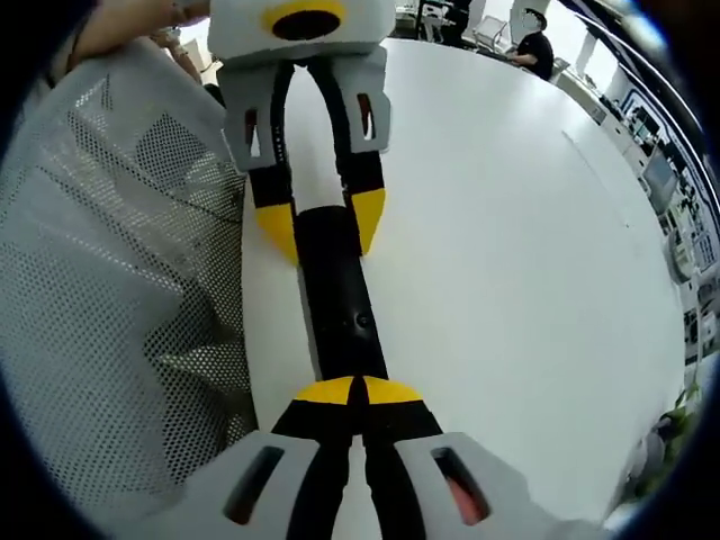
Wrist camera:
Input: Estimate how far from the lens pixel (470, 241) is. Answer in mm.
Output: The camera is separated from pixel (470, 241) by 173 millimetres.
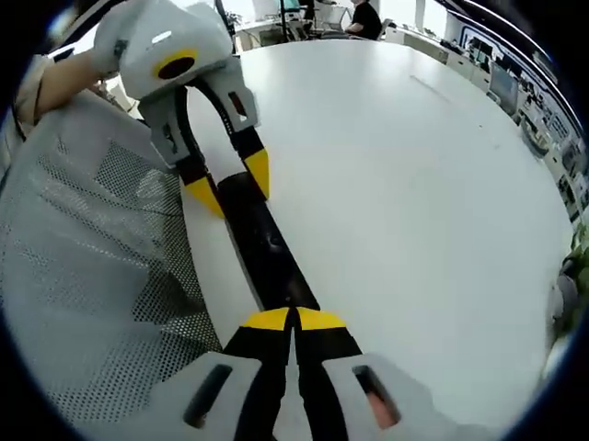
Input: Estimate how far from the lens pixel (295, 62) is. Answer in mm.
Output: The camera is separated from pixel (295, 62) by 373 millimetres.
